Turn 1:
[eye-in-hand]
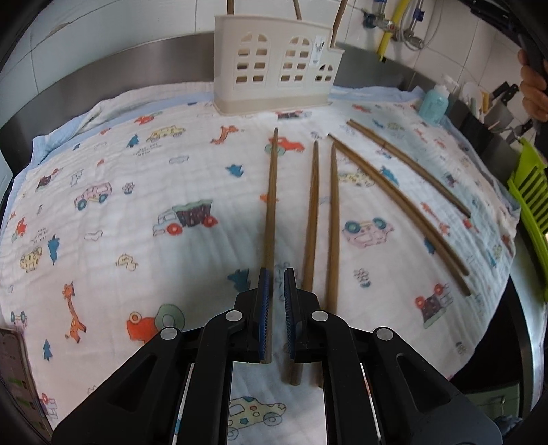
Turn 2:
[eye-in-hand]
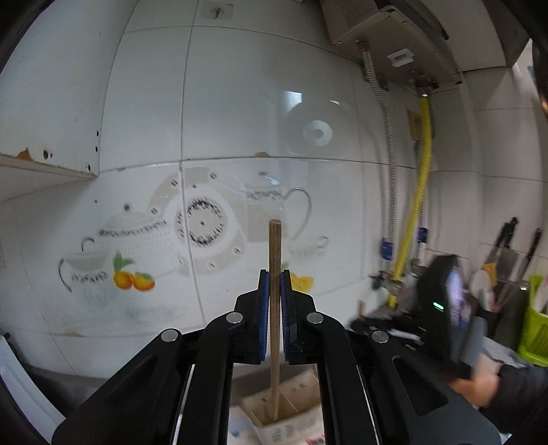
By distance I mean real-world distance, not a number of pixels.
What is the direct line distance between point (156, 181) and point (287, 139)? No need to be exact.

8 in.

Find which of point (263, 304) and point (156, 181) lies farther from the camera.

Point (156, 181).

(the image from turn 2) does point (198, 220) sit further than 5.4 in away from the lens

Yes.

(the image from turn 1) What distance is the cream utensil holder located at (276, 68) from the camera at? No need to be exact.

9 in.

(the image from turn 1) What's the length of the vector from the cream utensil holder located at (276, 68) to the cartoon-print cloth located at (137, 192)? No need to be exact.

9 in.

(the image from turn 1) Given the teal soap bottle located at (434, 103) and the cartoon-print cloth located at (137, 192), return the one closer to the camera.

The cartoon-print cloth.

